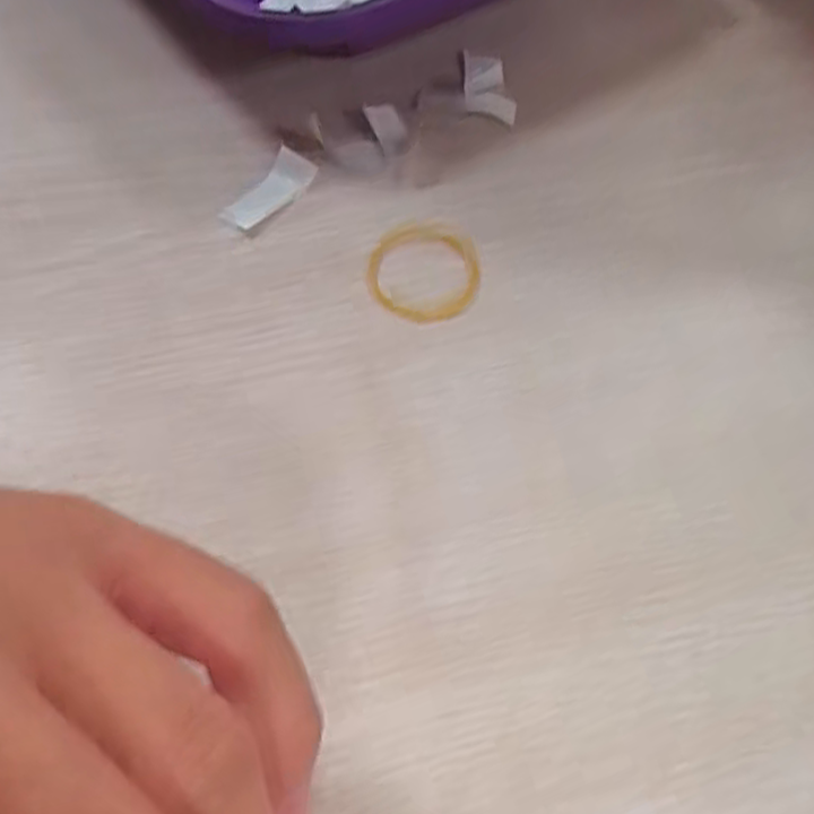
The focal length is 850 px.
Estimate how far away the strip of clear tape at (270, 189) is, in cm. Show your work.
Opposite edges: (303, 156), (237, 229)
Actual span ≈ 3.0 cm
Span in pixels = √((303 − 237)² + (229 − 156)²) = 98 px
Distance from the camera = focal length × actual span ÷ span in pixels = 850 × 3.0 ÷ 98 = 26.0 cm
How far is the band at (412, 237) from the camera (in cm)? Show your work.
Opposite edges: (365, 273), (480, 273)
Actual span ≈ 3.3 cm
Span in pixels = 480 − 365 = 115 px
Distance from the camera = focal length × actual span ÷ span in pixels = 850 × 3.3 ÷ 115 = 24.4 cm
